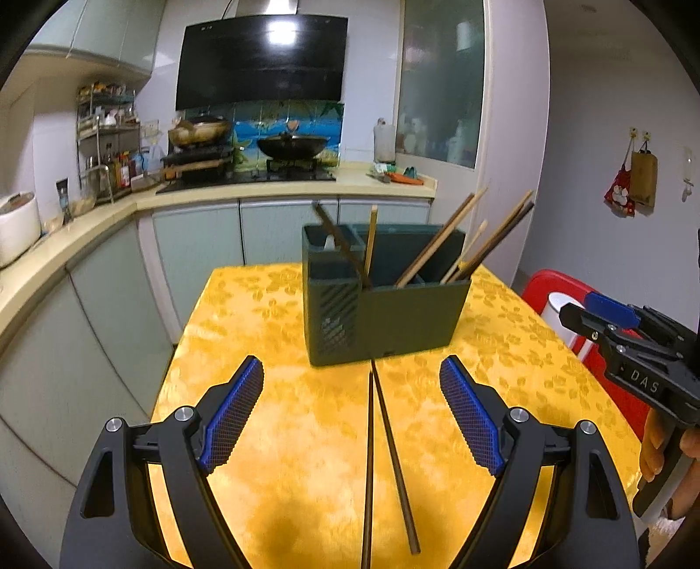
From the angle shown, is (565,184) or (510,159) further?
(565,184)

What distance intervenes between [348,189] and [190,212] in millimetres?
589

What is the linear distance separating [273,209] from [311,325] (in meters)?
0.729

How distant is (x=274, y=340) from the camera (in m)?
0.371

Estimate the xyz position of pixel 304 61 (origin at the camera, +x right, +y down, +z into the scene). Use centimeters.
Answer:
(-21.5, -110.7, 93.4)

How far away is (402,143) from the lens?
49.80 inches

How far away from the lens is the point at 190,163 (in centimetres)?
83.9

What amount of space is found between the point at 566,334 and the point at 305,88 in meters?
1.427

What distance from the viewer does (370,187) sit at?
94.3cm

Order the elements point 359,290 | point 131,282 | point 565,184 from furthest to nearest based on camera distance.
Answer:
point 565,184
point 131,282
point 359,290

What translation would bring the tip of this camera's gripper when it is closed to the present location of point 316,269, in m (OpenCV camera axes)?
(-0.032, -0.056, 0.135)

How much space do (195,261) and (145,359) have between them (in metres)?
0.453

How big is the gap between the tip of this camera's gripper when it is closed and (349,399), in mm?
187

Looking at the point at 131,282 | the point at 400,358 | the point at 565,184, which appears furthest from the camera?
the point at 565,184

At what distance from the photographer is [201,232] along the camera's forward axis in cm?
87.9

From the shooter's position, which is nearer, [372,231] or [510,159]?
[372,231]

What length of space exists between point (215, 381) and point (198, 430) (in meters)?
0.264

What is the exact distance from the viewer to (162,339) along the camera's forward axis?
1.013 meters

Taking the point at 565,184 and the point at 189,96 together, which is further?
the point at 565,184

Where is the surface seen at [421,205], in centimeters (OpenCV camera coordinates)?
(29.0, -34.8, 102.7)

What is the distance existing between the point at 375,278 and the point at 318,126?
4.182 feet

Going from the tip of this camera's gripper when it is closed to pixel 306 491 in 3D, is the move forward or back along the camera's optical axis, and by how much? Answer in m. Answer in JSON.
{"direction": "forward", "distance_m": 0.064}

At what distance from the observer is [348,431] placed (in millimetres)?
258

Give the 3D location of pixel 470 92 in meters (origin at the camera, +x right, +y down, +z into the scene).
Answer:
(0.414, -0.678, 0.667)

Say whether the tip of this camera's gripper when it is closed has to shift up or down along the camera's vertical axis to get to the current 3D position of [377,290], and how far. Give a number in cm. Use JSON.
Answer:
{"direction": "up", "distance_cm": 3.5}

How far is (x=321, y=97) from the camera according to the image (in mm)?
1065

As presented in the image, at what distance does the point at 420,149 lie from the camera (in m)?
1.098
